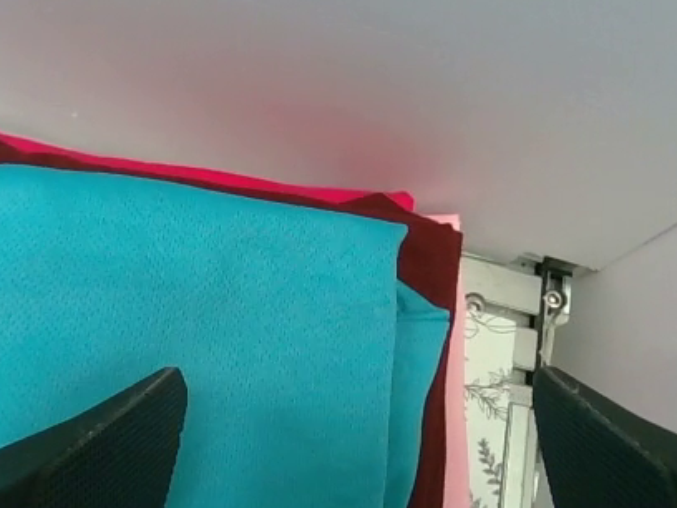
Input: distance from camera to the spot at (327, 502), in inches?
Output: Its depth is about 7.0 inches.
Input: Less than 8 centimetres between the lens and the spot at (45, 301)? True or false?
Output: false
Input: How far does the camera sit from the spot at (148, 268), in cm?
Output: 18.8 centimetres from the camera.
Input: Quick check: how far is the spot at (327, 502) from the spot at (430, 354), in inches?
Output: Around 2.2 inches, point to point.
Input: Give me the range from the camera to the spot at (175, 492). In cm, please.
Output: Its depth is about 17.1 centimetres.
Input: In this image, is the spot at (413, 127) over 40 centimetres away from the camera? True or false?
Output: false
